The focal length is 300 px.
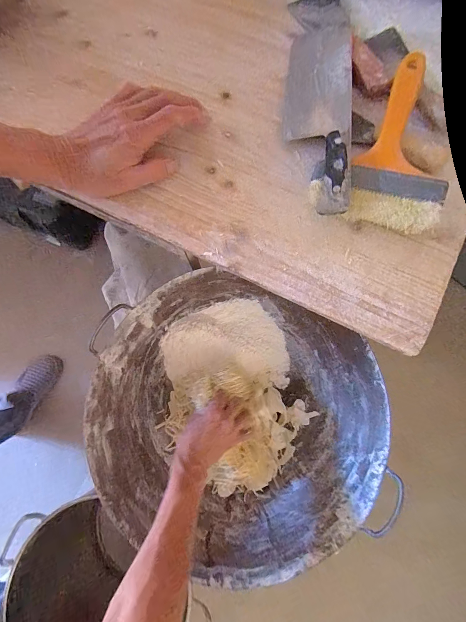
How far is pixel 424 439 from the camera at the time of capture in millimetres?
1312

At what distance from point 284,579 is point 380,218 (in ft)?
1.743

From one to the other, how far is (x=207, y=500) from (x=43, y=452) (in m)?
0.747

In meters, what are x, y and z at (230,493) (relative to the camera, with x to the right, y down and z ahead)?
(-0.004, 0.356, 0.583)

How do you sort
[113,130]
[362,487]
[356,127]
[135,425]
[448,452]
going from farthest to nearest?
[448,452] → [135,425] → [362,487] → [356,127] → [113,130]

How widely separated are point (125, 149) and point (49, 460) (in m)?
1.096

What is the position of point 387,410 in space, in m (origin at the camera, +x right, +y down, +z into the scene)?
(0.267, 0.173, 0.518)

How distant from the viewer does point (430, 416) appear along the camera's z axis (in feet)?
4.295

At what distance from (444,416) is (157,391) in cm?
127.3

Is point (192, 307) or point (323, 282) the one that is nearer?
point (323, 282)

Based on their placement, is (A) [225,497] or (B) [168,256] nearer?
(A) [225,497]

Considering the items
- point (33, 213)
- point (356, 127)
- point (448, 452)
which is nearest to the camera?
point (356, 127)

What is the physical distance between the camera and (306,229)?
0.328 metres

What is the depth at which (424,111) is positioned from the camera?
33.5 cm

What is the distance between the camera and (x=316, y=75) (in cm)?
35.9

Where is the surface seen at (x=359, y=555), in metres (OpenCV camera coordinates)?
(0.513, 0.992, 1.212)

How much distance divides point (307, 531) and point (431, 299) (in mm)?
443

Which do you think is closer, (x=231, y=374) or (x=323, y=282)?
(x=323, y=282)

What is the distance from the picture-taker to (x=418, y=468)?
128.9cm

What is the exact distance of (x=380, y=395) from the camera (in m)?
0.533

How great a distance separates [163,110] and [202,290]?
335 millimetres

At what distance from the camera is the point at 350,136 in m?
0.327

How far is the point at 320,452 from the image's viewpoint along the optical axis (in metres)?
0.590
